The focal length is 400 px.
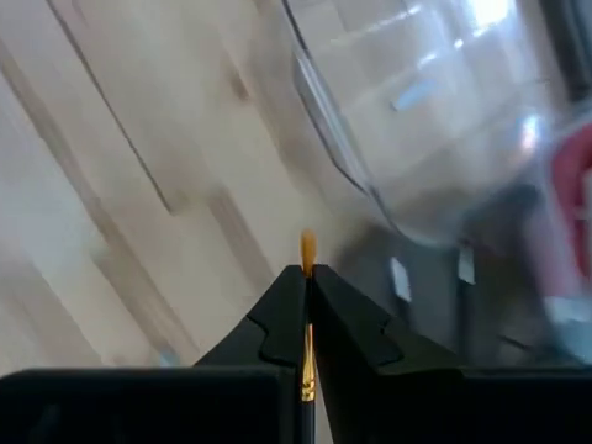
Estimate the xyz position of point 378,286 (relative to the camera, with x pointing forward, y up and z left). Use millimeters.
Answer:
(328, -52, -66)

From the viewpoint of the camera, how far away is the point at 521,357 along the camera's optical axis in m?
0.379

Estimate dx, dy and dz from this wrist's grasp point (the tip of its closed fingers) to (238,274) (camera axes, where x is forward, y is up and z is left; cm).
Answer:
(18.0, -2.0, 4.7)

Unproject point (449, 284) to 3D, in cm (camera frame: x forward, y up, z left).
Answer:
(35.0, -5.3, -13.1)

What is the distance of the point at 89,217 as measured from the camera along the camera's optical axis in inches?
9.99

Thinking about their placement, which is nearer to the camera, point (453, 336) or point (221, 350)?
point (221, 350)

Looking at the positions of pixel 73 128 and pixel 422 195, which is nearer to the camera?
pixel 73 128

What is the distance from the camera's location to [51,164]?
0.799 feet

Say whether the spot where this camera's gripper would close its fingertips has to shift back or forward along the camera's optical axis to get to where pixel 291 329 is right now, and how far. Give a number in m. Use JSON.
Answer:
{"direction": "back", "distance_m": 0.039}

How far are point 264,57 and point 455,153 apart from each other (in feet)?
0.580

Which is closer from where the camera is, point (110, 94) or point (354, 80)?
point (110, 94)

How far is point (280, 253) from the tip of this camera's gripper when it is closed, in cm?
19.0

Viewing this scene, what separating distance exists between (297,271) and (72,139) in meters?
0.213

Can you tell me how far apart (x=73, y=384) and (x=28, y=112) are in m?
0.262

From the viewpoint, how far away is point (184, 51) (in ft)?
0.865

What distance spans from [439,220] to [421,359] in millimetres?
299

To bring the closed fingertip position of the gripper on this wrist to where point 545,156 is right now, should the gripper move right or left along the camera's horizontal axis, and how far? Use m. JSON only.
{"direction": "right", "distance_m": 0.161}

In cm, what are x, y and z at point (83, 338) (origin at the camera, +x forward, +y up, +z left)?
(25.9, -7.7, 14.1)

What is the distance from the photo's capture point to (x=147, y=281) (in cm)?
26.9

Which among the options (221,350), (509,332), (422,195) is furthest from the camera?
(509,332)

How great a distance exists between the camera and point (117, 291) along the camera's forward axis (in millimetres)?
263

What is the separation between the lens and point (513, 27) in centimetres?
35.0

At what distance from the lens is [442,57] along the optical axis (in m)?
0.329

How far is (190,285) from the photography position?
0.279 meters

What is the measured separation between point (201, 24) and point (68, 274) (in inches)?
7.37

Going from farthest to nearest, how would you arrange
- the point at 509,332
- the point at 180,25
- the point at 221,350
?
the point at 509,332 > the point at 180,25 > the point at 221,350

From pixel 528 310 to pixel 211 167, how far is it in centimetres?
29.9
